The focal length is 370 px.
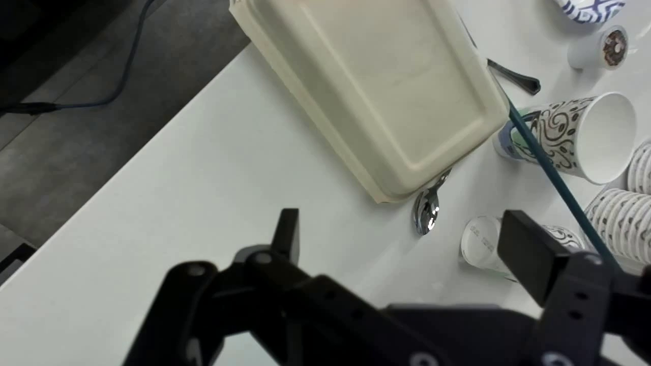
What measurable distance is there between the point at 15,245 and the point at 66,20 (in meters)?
0.614

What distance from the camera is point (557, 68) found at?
47.0 centimetres

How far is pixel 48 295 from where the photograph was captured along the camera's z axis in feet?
0.993

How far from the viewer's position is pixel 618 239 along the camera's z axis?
48.0cm

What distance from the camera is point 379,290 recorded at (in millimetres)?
423

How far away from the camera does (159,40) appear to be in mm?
1054

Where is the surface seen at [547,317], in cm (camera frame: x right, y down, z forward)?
(4.8, 2.9, 8.3)

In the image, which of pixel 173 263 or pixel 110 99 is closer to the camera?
pixel 173 263

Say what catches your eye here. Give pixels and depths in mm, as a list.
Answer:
- patterned cup [562,126]: 357 mm
- spoon [426,211]: 415 mm
- worktop [213,199]: 338 mm
- beige box [396,86]: 286 mm

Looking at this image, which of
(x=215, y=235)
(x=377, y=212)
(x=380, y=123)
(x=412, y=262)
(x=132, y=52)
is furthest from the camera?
(x=132, y=52)

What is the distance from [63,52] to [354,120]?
1.036 meters

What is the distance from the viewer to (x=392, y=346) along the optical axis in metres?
0.072

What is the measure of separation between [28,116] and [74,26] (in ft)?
0.870

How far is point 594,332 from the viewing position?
7.9 cm

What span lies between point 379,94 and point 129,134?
991mm

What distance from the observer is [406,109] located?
293 millimetres

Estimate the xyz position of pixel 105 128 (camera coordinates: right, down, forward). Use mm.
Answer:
(-622, -156, 1043)

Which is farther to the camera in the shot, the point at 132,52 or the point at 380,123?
the point at 132,52
